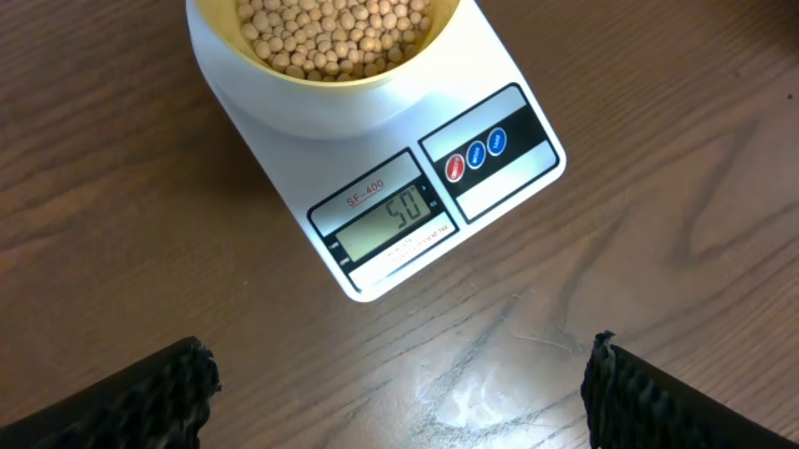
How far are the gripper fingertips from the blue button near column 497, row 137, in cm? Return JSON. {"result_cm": 16.7}
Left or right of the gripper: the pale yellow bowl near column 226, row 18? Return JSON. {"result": "left"}
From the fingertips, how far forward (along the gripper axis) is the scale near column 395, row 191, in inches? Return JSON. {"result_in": 5.4}
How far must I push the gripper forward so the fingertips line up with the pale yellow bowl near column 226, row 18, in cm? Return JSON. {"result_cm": 12.5}
